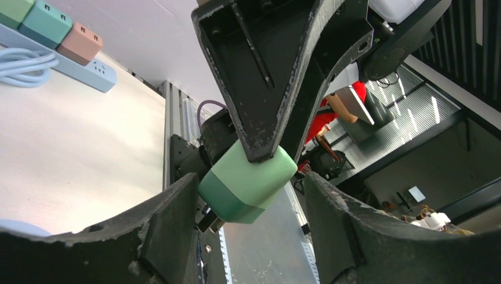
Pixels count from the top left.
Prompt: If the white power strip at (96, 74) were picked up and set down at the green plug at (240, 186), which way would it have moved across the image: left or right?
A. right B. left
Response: A. right

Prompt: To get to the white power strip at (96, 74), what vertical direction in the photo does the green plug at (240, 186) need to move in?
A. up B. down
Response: A. up

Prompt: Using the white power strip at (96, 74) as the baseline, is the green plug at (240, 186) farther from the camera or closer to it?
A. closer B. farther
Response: A. closer

